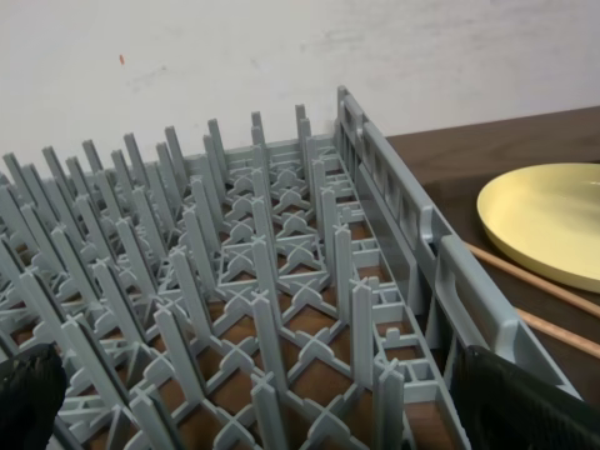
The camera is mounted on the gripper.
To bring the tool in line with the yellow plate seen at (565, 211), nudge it right.
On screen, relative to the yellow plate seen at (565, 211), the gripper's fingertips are lower.
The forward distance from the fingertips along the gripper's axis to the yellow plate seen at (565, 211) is 27cm.
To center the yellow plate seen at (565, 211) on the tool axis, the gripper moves 29cm right and 8cm down.
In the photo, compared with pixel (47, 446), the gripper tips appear higher.
